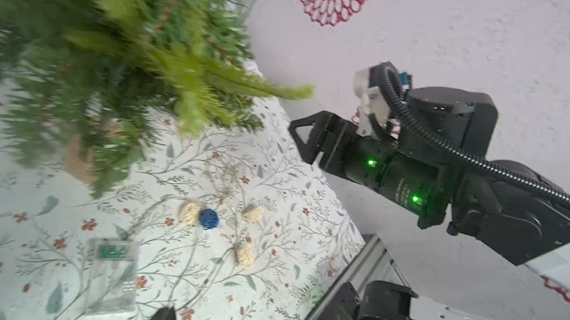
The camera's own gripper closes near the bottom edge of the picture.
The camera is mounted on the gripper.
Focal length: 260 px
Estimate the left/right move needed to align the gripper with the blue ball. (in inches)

2.9 to the left

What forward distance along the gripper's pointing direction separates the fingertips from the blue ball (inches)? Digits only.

10.7

